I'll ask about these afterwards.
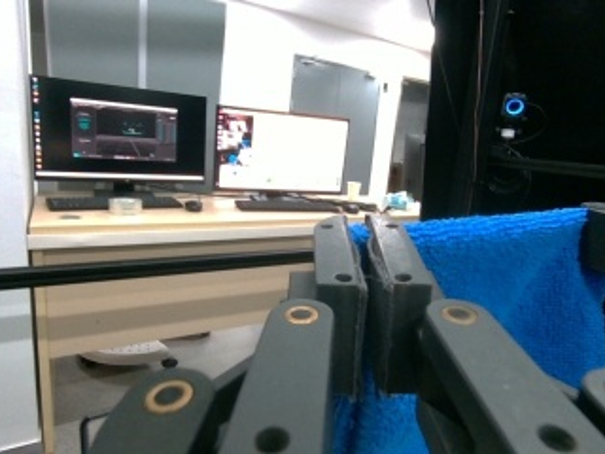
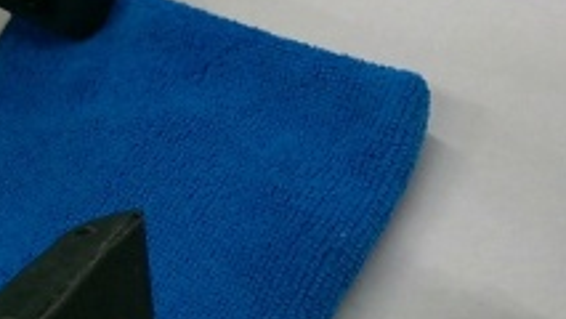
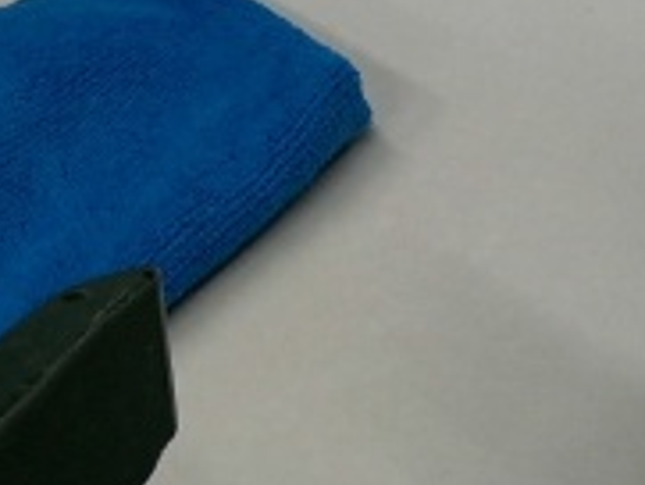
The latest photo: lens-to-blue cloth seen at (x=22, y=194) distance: 0.2 meters
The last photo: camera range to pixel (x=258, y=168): 0.2 meters
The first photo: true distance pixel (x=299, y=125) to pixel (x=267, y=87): 2.8 meters
